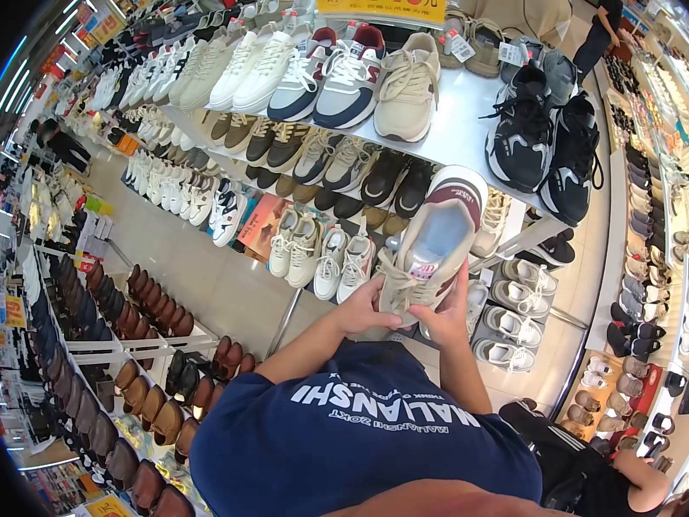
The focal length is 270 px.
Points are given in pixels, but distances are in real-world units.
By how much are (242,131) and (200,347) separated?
1.392 meters

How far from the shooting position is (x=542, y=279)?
816 millimetres

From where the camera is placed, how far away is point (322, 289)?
993 millimetres

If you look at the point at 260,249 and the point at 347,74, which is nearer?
the point at 347,74

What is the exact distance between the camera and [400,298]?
14.68 inches

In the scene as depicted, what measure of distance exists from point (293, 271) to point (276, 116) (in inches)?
26.28

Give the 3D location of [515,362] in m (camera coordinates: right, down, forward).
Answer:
(0.626, 0.389, 0.777)

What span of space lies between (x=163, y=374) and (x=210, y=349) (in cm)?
49.3

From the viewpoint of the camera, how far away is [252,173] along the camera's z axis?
120.0cm

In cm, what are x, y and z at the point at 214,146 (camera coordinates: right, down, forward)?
(-53.4, -44.7, 91.6)

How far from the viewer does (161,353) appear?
3.712 feet

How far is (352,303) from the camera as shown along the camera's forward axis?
439 mm

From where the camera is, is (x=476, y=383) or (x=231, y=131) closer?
(x=476, y=383)

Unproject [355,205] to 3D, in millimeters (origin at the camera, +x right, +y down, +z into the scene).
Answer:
(46, -218, 1085)

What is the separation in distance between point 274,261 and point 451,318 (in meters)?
0.793

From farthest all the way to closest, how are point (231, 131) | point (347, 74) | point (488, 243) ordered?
point (231, 131), point (488, 243), point (347, 74)

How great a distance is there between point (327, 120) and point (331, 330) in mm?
363

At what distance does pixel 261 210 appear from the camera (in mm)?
1282

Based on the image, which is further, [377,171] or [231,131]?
[231,131]

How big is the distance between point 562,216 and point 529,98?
0.207m

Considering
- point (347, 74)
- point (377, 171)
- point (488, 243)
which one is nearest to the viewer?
point (347, 74)

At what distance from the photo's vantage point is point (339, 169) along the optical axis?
730 millimetres

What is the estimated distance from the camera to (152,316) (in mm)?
1617
